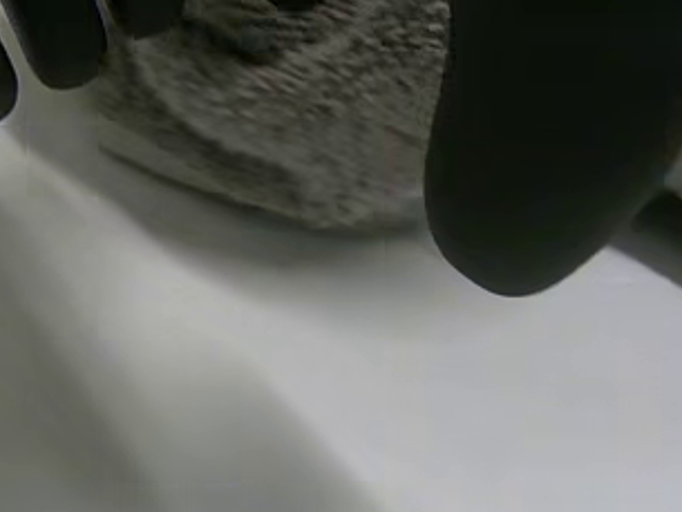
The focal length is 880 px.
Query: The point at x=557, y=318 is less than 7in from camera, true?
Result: No
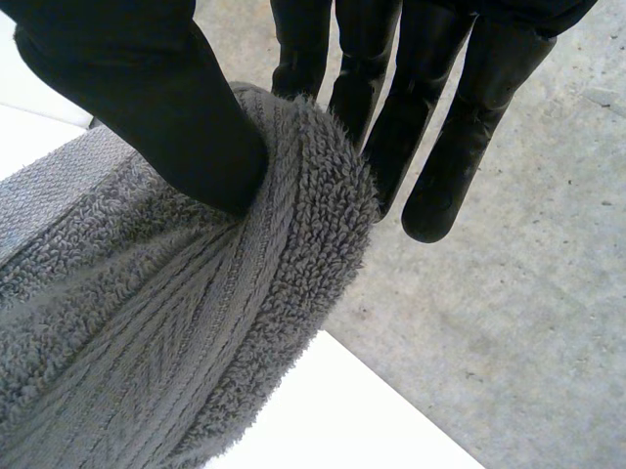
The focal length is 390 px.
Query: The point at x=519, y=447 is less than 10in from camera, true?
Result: No
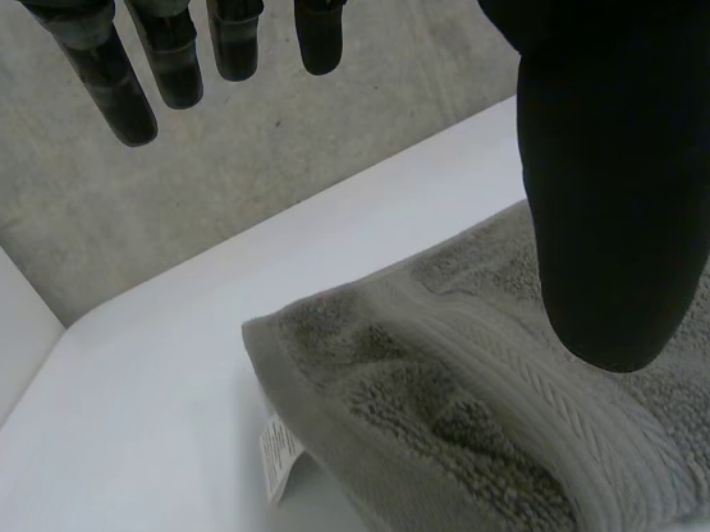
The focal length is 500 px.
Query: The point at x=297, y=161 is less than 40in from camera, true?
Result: Yes
